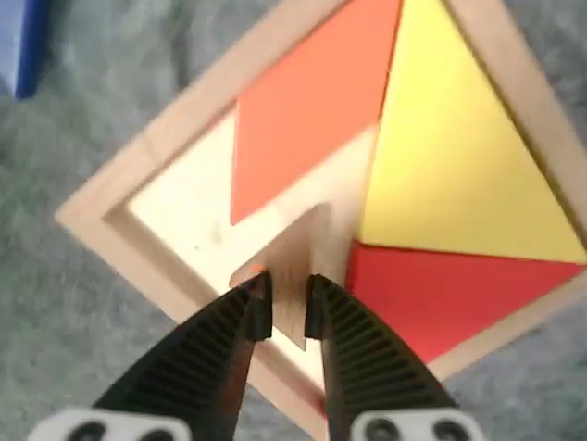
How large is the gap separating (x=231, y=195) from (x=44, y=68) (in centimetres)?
5.7

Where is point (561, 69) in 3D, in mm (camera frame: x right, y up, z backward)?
(69, 39, -106)

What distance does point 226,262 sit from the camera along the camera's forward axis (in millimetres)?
129

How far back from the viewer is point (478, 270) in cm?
12.2

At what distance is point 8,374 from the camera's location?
0.15m

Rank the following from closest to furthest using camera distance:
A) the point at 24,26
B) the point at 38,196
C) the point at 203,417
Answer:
the point at 203,417, the point at 24,26, the point at 38,196

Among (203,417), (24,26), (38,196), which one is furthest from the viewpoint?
(38,196)

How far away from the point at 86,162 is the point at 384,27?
0.285ft

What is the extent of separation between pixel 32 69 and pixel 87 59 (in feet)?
0.04

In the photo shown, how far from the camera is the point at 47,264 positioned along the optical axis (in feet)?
0.44

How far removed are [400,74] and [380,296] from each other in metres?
0.06

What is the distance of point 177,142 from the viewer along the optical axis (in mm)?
109

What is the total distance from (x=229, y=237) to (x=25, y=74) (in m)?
0.07

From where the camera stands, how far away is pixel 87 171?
0.395 ft

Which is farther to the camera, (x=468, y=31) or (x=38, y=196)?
(x=38, y=196)

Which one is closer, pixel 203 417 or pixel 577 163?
pixel 203 417

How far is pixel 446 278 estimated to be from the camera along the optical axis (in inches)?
4.83

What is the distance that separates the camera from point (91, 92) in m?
0.11

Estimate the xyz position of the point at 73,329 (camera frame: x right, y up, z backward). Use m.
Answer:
(-0.074, -0.037, -0.143)

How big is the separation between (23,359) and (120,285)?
50mm

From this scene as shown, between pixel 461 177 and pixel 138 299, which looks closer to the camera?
pixel 461 177

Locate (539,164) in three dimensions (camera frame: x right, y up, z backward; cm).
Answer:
(6.5, 1.5, -11.0)

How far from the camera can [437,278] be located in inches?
4.83
